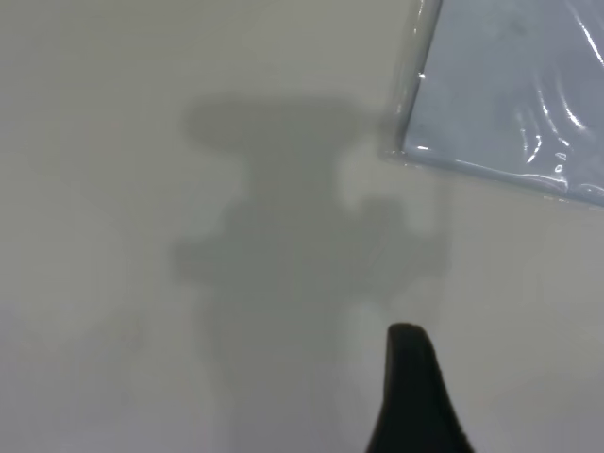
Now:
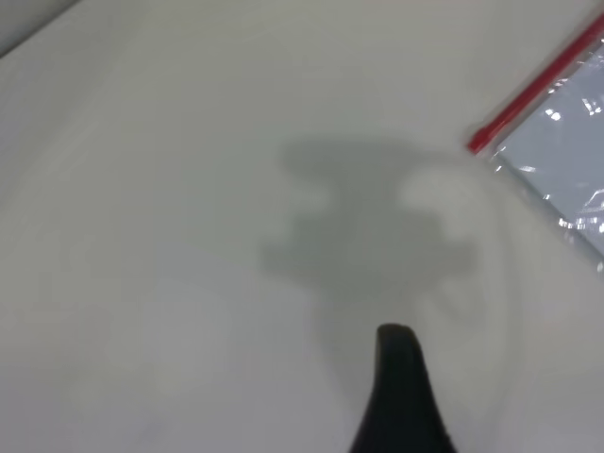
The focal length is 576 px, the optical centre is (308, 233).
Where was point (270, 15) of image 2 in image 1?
out of view
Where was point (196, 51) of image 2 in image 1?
out of view
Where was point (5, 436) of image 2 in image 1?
out of view
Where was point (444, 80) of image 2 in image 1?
out of view
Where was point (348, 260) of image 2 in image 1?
[243, 207]
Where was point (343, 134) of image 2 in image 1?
[252, 30]
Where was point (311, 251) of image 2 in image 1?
[193, 190]
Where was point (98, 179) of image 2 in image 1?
out of view
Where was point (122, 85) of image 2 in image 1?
out of view
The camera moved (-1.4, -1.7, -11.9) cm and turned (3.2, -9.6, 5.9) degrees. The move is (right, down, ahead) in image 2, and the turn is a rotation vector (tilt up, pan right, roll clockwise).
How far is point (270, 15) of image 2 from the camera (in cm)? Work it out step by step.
In image 1: out of view, so can't triangulate
Estimated depth ≈ 44.3 cm
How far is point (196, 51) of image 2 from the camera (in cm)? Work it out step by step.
In image 1: out of view, so can't triangulate
Estimated depth ≈ 45.3 cm
